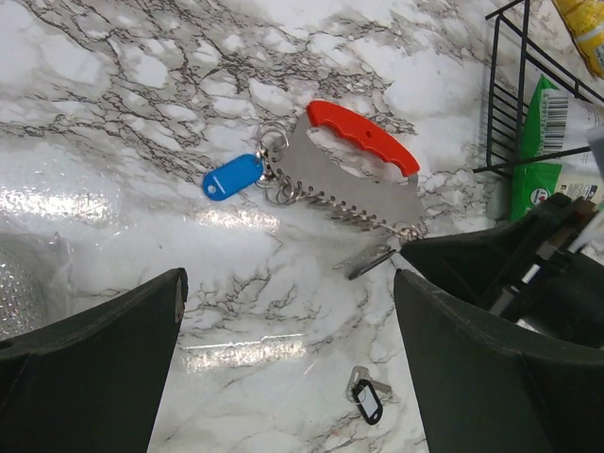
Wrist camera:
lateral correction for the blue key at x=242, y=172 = left
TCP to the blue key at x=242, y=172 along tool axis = 12.5 centimeters
